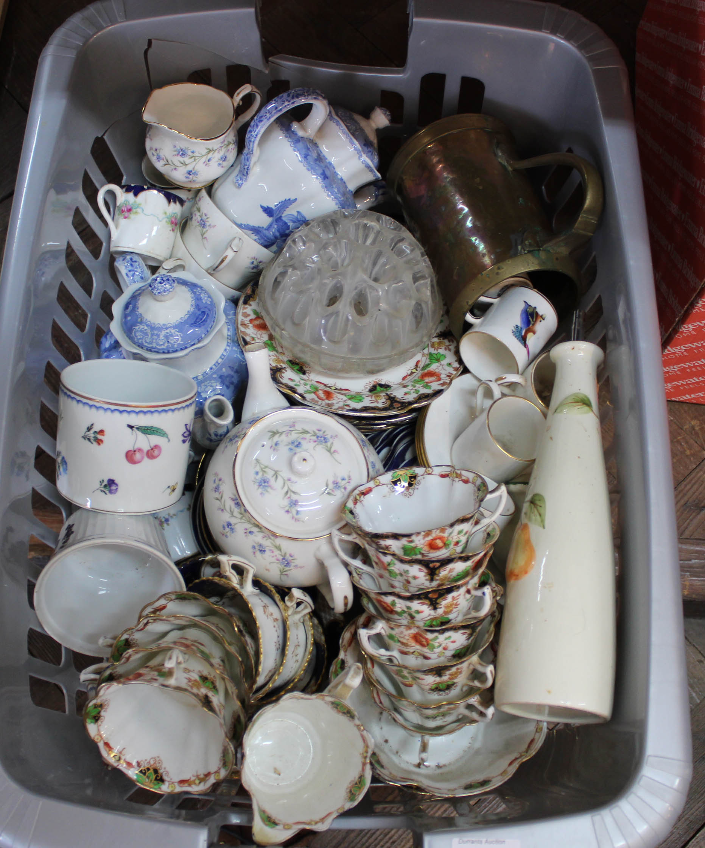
- Give me the longest visible dimension of the white saucer at x=446, y=752. Answer in a sentence.
- The maximum extent of the white saucer at x=446, y=752 is roughly 13.4 cm.
- How long is it, the patterned saucer at x=357, y=389? Answer in a sentence.
- Physically, the patterned saucer at x=357, y=389 is about 15.5 cm in length.
- How far does the copper mug at x=487, y=211 extend at its longest? Answer in a sentence.
- Taking its longest dimension, the copper mug at x=487, y=211 measures about 16.7 cm.
